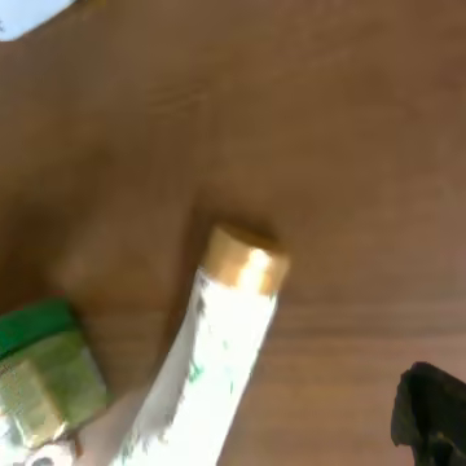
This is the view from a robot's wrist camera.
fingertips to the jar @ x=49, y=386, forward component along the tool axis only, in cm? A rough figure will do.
12 centimeters
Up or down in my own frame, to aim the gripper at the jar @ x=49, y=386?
down
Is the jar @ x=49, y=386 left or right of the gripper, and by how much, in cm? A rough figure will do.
8 centimeters to the left
